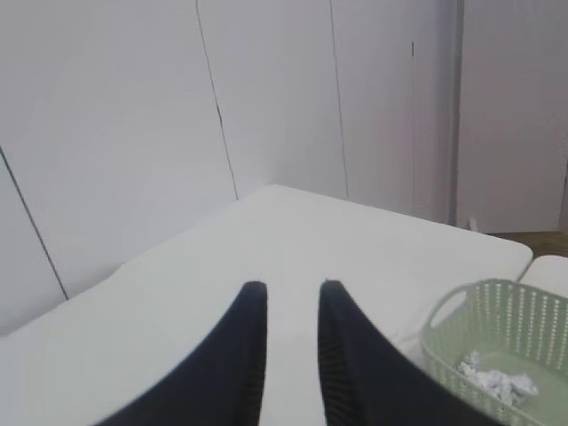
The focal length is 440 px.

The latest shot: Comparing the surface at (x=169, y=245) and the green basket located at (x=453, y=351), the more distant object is the surface at (x=169, y=245).
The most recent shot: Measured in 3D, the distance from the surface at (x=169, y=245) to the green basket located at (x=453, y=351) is 23 inches.
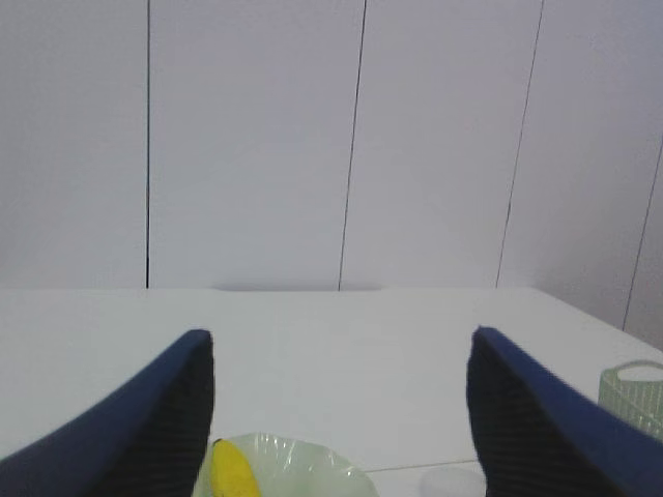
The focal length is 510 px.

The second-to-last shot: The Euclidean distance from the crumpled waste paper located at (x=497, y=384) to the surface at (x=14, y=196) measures 27 inches.
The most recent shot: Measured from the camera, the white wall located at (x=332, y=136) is 41 inches away.
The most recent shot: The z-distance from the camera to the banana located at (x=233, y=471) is 17 inches.
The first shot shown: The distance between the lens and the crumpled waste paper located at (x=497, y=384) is 16 inches.
